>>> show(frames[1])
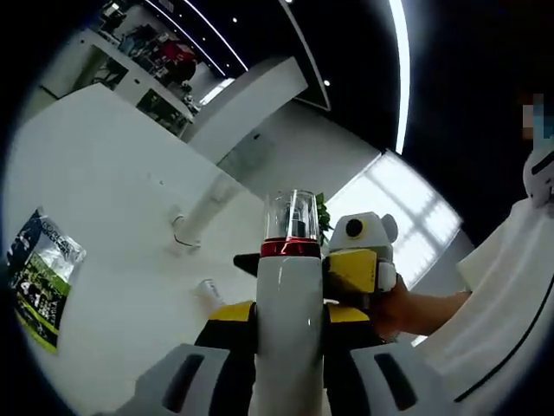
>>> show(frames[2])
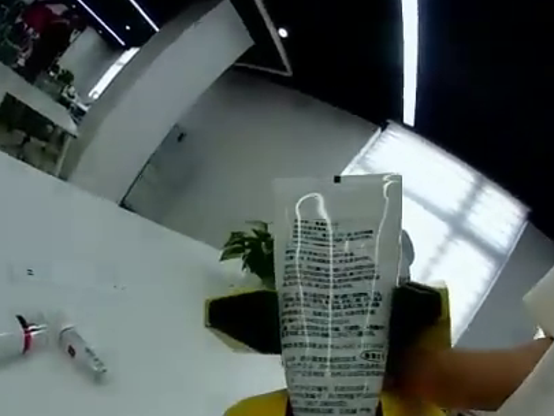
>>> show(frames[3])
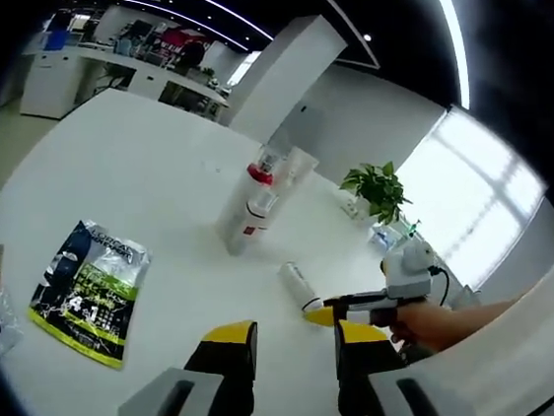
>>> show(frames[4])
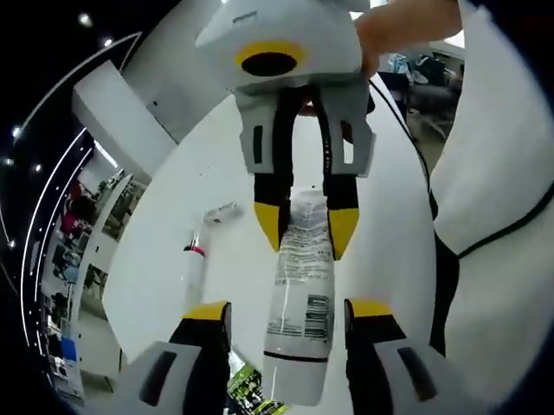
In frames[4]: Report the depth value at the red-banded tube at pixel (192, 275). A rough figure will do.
Roughly 31 cm from the viewpoint.
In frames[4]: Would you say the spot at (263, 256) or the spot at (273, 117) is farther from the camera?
That's the spot at (263, 256).
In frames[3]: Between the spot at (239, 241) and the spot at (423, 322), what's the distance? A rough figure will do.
I'd say 29 cm.
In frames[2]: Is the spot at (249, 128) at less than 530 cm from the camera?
Yes
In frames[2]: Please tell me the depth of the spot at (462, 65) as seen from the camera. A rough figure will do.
Looks like 165 cm.
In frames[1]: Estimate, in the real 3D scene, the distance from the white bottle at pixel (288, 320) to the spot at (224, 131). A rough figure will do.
It comes to 287 cm.
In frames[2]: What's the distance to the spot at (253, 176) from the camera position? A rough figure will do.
The spot at (253, 176) sits about 296 cm away.
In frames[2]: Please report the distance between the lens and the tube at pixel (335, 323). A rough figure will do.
9 cm, roughly.
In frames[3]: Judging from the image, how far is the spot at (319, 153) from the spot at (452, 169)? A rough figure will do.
190 cm or so.
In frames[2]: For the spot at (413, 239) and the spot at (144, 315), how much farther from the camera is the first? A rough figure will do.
About 173 cm further away.
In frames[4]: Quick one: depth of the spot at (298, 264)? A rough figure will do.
12 cm.
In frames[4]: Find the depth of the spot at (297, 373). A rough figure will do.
Roughly 7 cm.
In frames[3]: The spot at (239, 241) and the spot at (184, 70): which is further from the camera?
The farther one is the spot at (184, 70).
